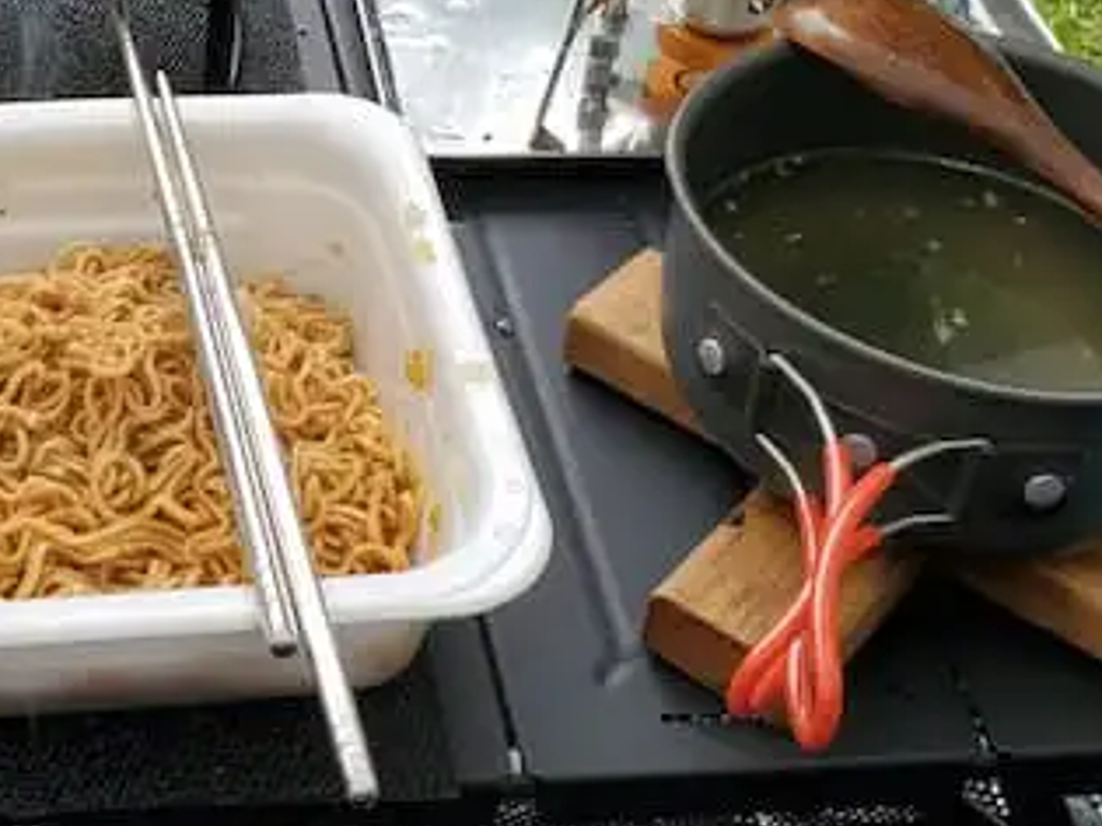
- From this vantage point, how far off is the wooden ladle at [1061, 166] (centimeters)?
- about 70.2 cm
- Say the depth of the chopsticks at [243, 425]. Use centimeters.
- about 63.8 cm
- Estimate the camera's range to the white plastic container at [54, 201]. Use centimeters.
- about 76.0 cm
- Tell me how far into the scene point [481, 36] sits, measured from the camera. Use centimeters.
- about 91.3 cm
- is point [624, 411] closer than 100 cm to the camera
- yes
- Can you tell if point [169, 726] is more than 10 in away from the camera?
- yes
